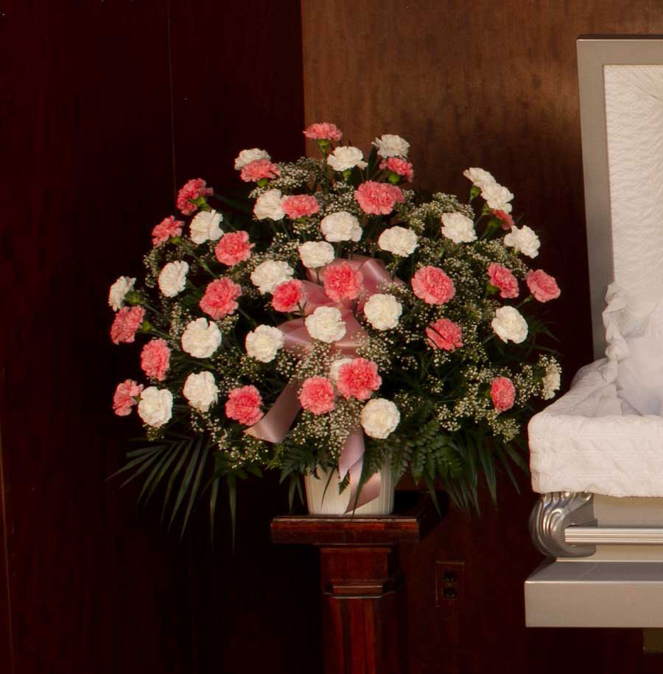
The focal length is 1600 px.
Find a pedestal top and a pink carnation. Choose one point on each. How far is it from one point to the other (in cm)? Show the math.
Pedestal top: pixel (364, 528), depth ≈ 265.0 cm
Pink carnation: pixel (378, 197), depth ≈ 269.7 cm
Difference across the image ≈ 55.3 cm
Depth difference = 269.7 − 265.0 = 4.7 cm
Straight-line distance = √(difference across the image² + depth difference²) = √(55.3² + 4.7²) = 55.5 cm
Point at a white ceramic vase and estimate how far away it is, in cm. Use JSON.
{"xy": [343, 497], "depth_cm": 267.5}
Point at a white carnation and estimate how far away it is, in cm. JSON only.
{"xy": [155, 406], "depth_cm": 260.1}
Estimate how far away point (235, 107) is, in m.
3.259
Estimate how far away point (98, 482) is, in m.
2.665
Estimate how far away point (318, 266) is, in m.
2.637
